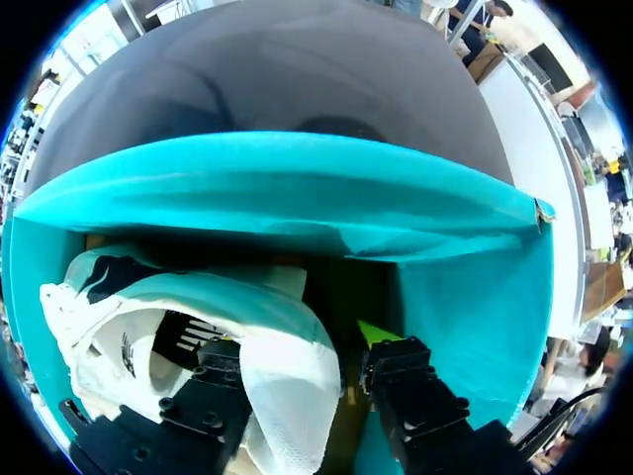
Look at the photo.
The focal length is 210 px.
1. Which sits further from the lens, the surface at 360,98 or the surface at 442,293?
the surface at 360,98
2. Depth of the surface at 155,115 from the viewer (inches)?
6.9 in
3. Compute the depth of the surface at 466,297 in camera coordinates. Report lengths in inches.
2.8 in
4. From this vantage point, how far off is the surface at 265,226 (inches)?
2.8 in
5. Where along the depth axis is the surface at 349,289, counting from the camera (inches)?
6.2 in
6. i need the depth for the surface at 215,314
Report lengths in inches.
2.5 in
